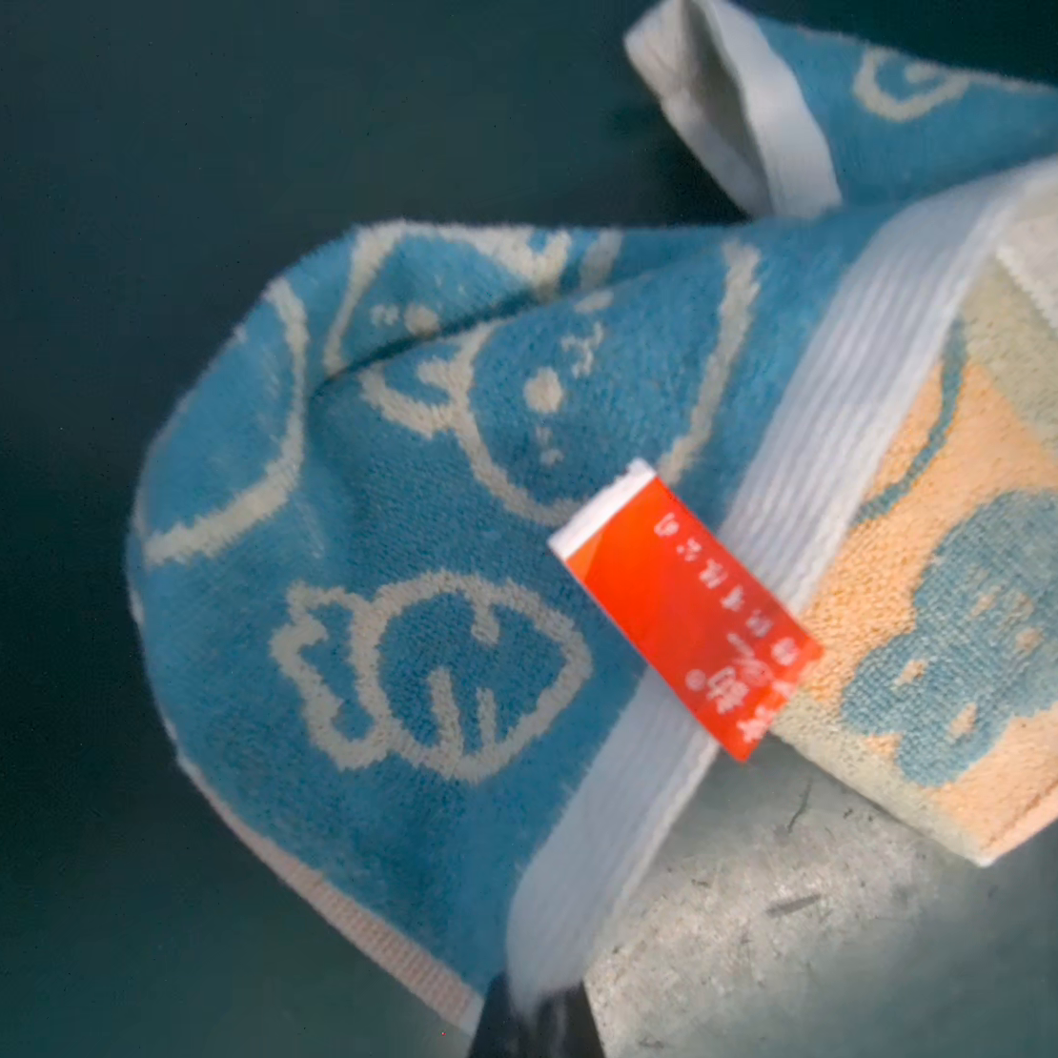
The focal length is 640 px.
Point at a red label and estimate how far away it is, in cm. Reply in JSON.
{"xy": [686, 623], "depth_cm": 9.0}
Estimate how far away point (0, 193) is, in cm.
14.4
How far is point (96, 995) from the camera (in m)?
0.153
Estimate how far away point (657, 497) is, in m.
0.094
